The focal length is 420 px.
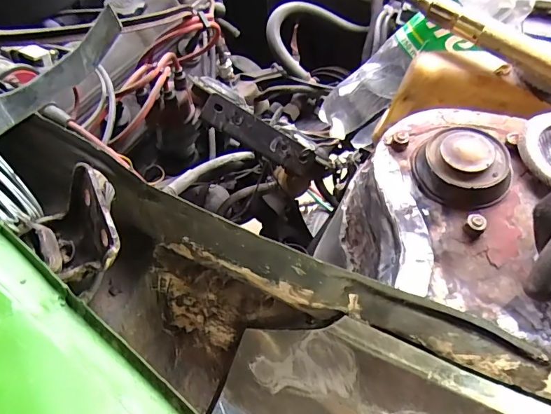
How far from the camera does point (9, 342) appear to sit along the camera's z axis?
0.18m

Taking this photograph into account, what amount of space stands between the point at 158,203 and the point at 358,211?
0.19m

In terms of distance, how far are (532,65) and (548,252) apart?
8.60 inches

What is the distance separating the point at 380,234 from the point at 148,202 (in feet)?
0.63

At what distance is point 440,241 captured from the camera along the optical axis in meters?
0.33

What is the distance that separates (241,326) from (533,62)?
1.160ft

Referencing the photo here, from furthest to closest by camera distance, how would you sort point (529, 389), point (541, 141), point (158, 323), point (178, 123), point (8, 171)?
point (178, 123) → point (541, 141) → point (158, 323) → point (8, 171) → point (529, 389)

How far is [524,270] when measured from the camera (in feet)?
1.02

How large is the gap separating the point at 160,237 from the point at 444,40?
417 millimetres

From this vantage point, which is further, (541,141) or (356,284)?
(541,141)

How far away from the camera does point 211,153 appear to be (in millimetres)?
762

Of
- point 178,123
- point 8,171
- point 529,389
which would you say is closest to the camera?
point 529,389

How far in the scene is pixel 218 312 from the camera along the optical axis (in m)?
0.31

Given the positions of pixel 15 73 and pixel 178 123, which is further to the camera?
pixel 178 123

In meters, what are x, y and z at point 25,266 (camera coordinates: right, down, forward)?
(-0.128, 0.030, 0.217)

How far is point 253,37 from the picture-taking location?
0.79 metres

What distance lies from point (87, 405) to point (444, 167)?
0.29 m

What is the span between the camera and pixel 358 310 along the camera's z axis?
0.28 m

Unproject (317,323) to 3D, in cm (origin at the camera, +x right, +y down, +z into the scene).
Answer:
(3.0, 8.2, 30.6)

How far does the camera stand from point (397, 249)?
33.8cm

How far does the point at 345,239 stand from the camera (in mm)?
410

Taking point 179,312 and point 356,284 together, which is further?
point 179,312

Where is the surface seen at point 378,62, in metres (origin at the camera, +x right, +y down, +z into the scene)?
(0.146, -0.204, 0.583)
